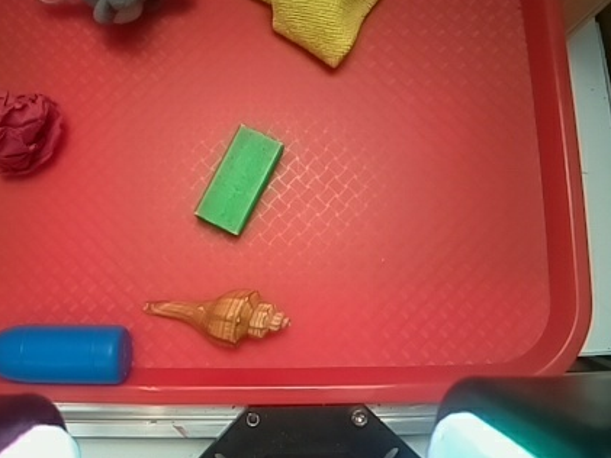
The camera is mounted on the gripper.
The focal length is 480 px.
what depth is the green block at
From the lens, the green block is about 28.0 cm away.
